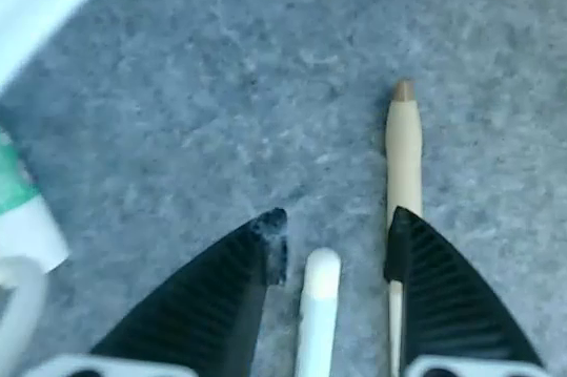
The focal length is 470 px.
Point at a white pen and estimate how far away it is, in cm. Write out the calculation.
Pixel: (319, 302)
Edges: (300, 315), (335, 318)
Span in pixels = √((335 − 300)² + (318 − 315)²) = 35 px
True span ≈ 1.2 cm
Distance = focal length × true span ÷ span in pixels = 470 × 1.2 ÷ 35 = 16.1 cm
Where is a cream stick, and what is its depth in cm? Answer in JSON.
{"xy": [403, 145], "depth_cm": 15.1}
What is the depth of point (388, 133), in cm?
15.2
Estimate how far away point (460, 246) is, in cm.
16.2
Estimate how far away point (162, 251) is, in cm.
16.0
